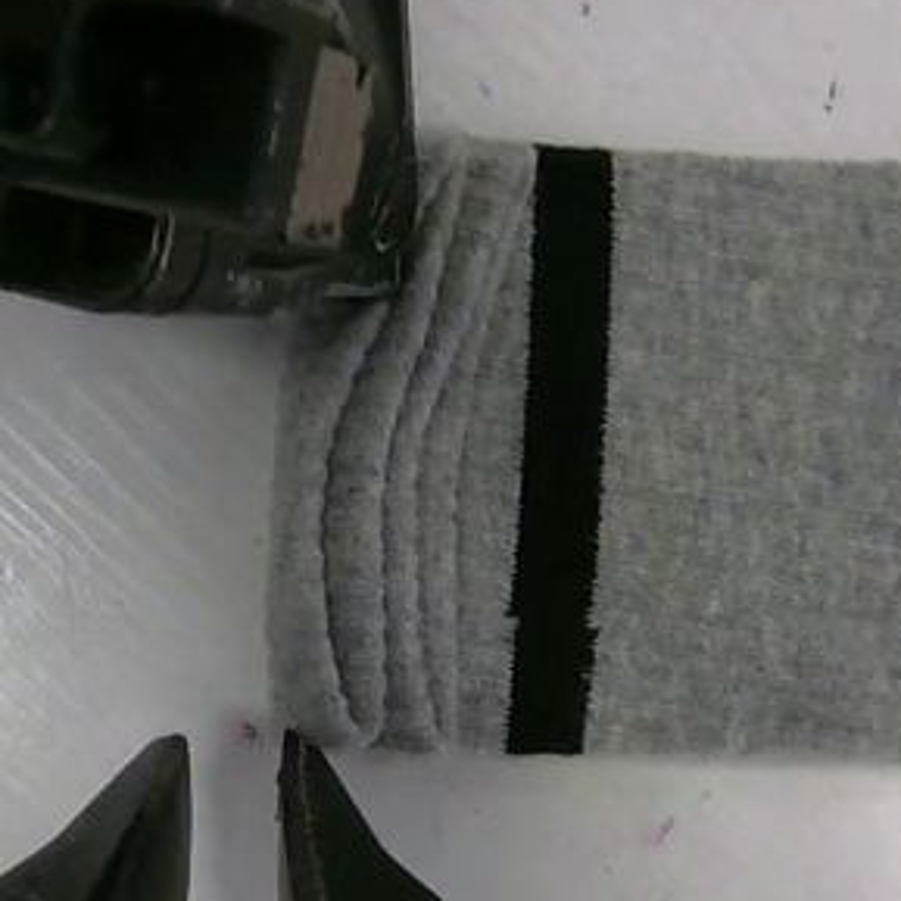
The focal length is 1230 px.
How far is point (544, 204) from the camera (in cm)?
16.1
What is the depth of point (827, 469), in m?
0.165
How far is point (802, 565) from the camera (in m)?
0.165
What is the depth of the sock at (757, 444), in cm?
16.6
